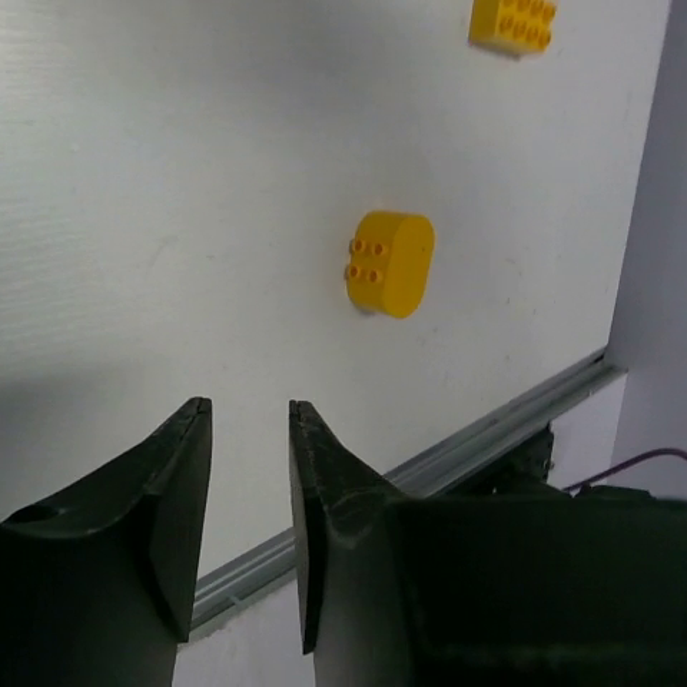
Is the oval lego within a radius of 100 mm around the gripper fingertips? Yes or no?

No

